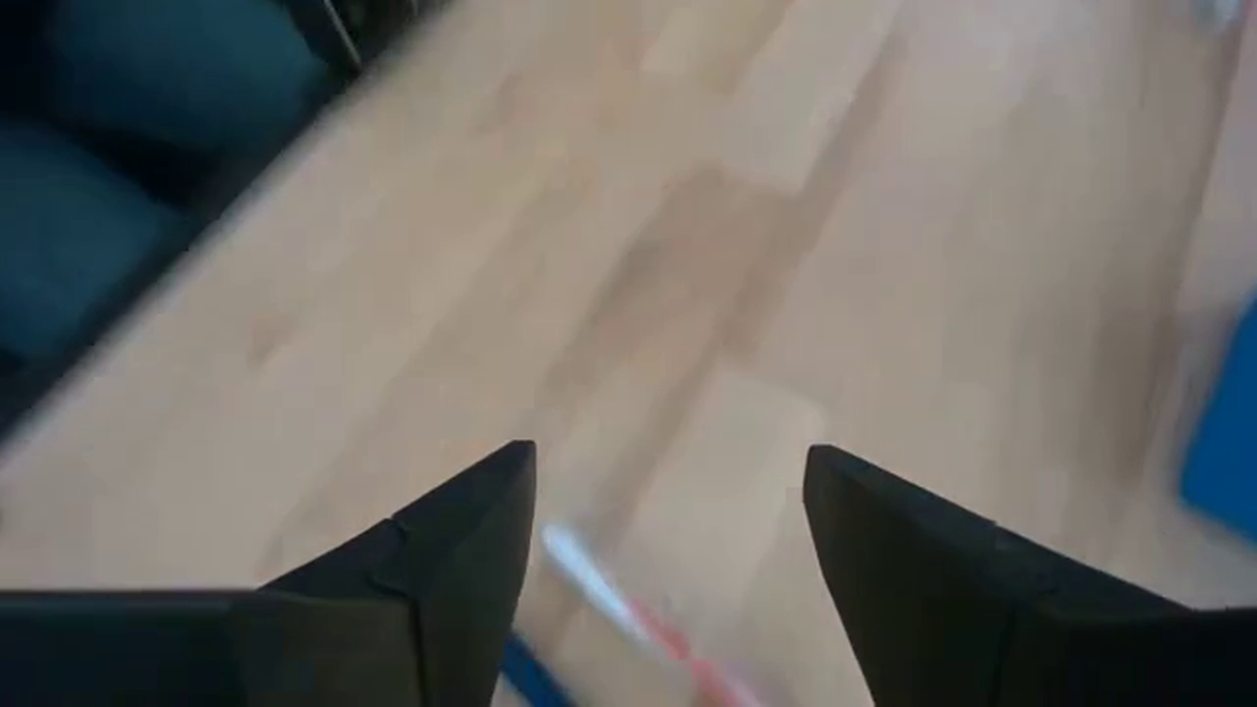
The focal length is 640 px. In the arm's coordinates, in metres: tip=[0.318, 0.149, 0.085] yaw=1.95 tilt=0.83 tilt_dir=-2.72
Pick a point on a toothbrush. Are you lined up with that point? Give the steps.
Toothbrush: at (635, 609)
Where the gripper would land, going straight down: (671, 559)
Error right in the image ≈ -0.011 m
Error up in the image ≈ -0.014 m
Image right, in the arm's axes = (cos(yaw), sin(yaw)) = (cos(1.95), sin(1.95)) = (-0.370, 0.929)
Image up, in the arm's axes = (-sin(yaw), cos(yaw)) = (-0.929, -0.370)
Move = error right × image right + error up × image up = -0.011 × (-0.370, 0.929) + (-0.014) × (-0.929, -0.370) = (0.017, -0.005) m
Goal = tip + move = (0.318, 0.149) + (0.017, -0.005) = (0.335, 0.144) m
Length of the move = √(0.017² + (-0.005)²) = 0.018 m
Lined up (within 0.02 m)? 0.018 < 0.02, so yes
